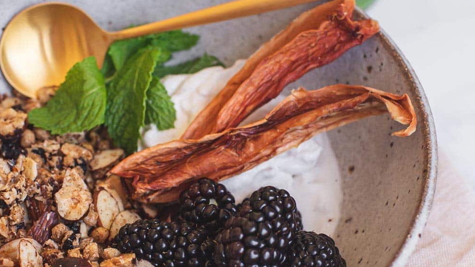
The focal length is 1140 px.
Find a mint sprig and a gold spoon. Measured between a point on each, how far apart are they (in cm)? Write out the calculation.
Mint sprig: at (121, 90), depth ≈ 43.3 cm
Gold spoon: at (80, 36), depth ≈ 44.9 cm
Gap across the image ≈ 2.7 cm
Depth gap = 44.9 - 43.3 = 1.6 cm
Total distance = √(gap across the image² + depth gap²) = √(2.7² + 1.6²) = 3.1 cm
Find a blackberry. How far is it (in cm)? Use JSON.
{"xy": [170, 249], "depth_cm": 37.7}
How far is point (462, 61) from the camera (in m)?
0.49
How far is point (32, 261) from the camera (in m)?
0.38
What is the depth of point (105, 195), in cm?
40.1
